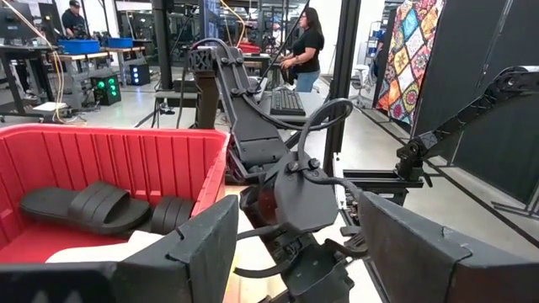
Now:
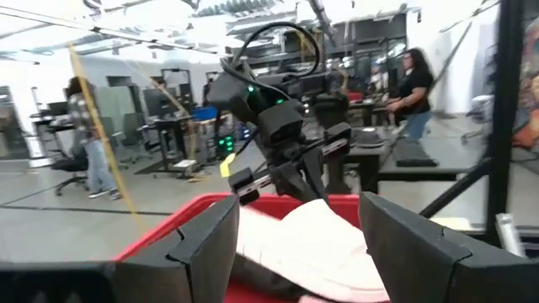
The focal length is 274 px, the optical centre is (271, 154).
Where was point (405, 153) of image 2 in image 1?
[280, 102]
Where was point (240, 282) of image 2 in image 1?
[67, 223]
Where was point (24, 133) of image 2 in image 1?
out of view
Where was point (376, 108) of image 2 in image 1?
[272, 63]
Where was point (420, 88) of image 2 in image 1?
[311, 49]
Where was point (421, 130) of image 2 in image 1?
[309, 89]
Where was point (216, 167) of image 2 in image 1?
[95, 114]
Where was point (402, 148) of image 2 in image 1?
[278, 97]
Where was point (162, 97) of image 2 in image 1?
[7, 13]
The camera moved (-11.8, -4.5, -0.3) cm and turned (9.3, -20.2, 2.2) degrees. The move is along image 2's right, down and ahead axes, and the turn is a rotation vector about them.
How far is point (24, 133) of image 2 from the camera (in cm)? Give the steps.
Same point in image 1: out of view, so can't triangulate
Depth: about 488.2 cm
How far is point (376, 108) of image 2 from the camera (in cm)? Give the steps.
Same point in image 1: (272, 63)
Lens distortion: small
With the camera's turn undone = (272, 63) rotated by (-9.3, 20.2, -2.2) degrees = (368, 105)
Disparity in x = 368 - 376 = -8 px, too small to triangulate
Depth: about 345.0 cm
